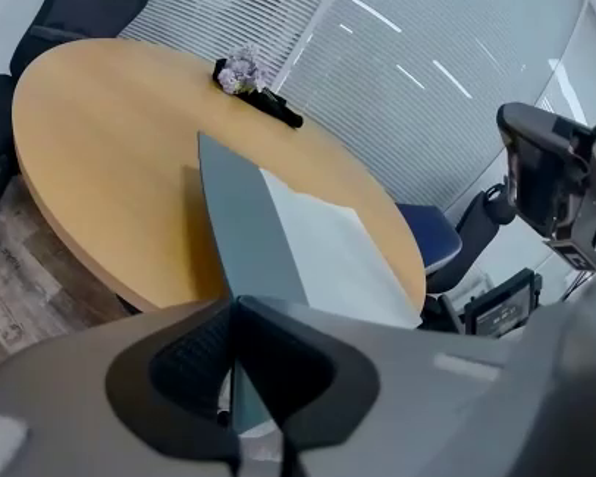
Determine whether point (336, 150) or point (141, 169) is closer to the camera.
Point (141, 169) is the nearer one.
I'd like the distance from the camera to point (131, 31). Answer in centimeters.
Somewhere near 60.6 cm.
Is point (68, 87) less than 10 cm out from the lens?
no
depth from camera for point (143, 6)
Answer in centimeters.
About 42.2 cm.
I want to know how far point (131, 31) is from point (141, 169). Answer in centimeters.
It comes to 130.5 cm.
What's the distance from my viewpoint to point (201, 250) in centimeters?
That's 16.0 cm.
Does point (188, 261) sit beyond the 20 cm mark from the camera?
no
